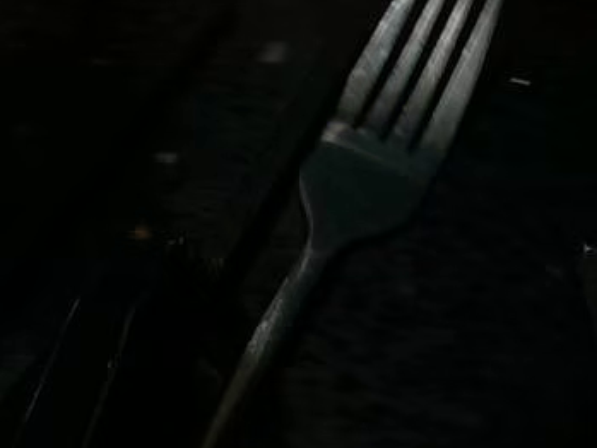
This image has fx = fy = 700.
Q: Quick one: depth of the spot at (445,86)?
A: 5.5 inches
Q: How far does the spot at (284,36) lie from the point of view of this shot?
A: 5.8 inches
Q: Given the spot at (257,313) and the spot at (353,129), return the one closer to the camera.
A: the spot at (257,313)
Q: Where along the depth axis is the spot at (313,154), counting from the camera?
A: 5.1 inches
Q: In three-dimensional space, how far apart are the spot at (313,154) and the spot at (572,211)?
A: 2.0 inches
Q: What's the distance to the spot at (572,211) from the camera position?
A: 5.0 inches
